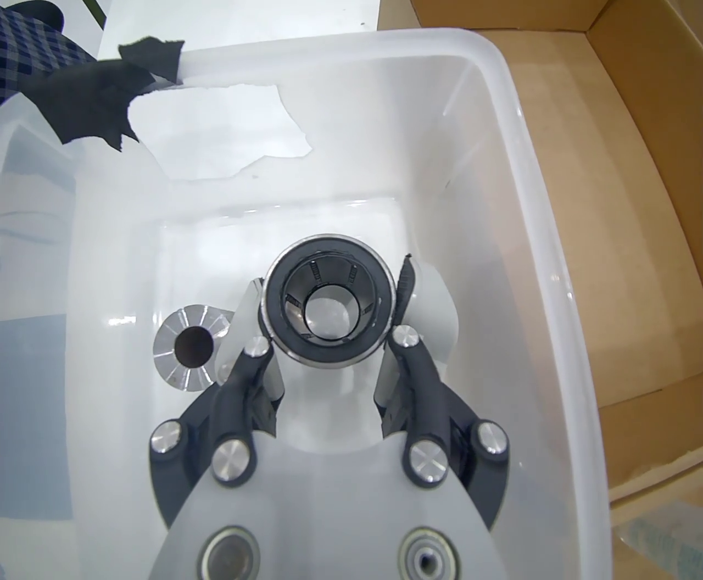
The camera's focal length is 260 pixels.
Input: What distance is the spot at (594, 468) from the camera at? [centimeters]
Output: 6.1
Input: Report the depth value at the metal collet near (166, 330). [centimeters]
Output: 11.7
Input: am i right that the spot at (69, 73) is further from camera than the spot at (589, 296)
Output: No
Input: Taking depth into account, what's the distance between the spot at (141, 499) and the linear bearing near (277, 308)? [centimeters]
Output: 16.0
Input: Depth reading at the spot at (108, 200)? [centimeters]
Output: 14.3
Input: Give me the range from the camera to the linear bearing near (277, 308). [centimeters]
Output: 10.0
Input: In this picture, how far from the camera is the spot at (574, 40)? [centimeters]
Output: 20.9
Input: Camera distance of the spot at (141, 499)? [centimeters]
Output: 14.5
